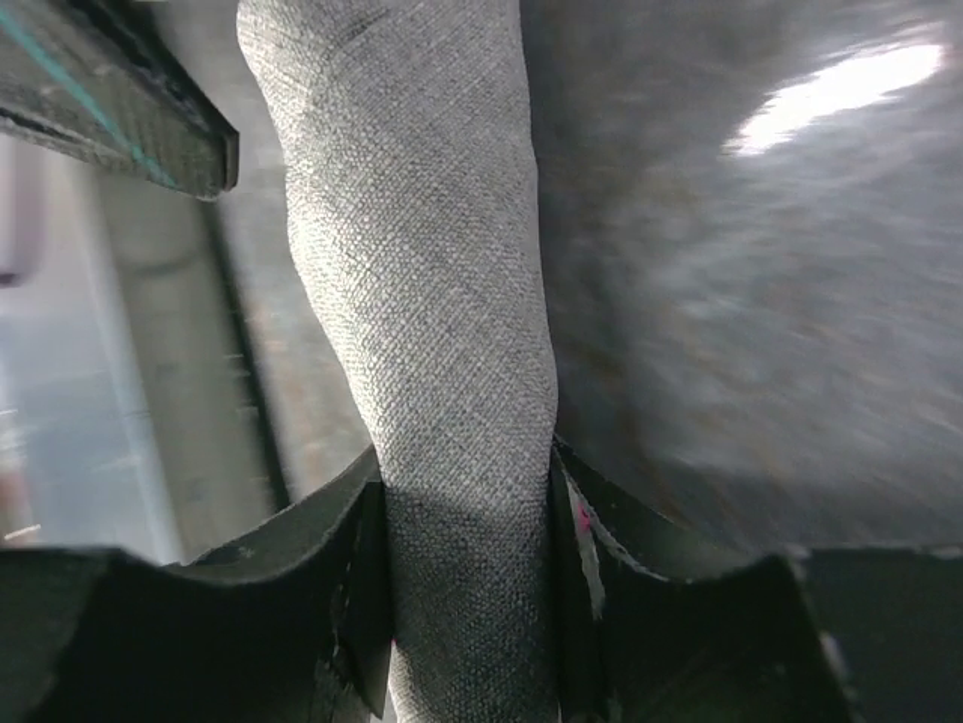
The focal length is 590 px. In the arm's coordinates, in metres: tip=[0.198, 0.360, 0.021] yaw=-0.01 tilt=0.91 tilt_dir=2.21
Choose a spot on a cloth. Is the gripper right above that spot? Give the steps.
Cloth: pixel (399, 98)
Going straight down, the gripper lands at: (501, 432)
Error right in the image ≈ 0.013 m (as if seen from straight overhead; perspective puts the point's pixel left of the landing spot)
Error up in the image ≈ 0.073 m
Image right, in the arm's axes = (cos(yaw), sin(yaw)) = (cos(-0.01), sin(-0.01)) = (1.000, -0.010)
Image up, in the arm's axes = (-sin(yaw), cos(yaw)) = (0.010, 1.000)
Move = error right × image right + error up × image up = 0.013 × (1.000, -0.010) + 0.073 × (0.010, 1.000) = (0.014, 0.073) m
Goal = tip + move = (0.198, 0.360) + (0.014, 0.073) = (0.212, 0.433) m
Length of the move = √(0.014² + 0.073²) = 0.074 m
Lined up (within 0.02 m)? 0.074 ≥ 0.02, so no
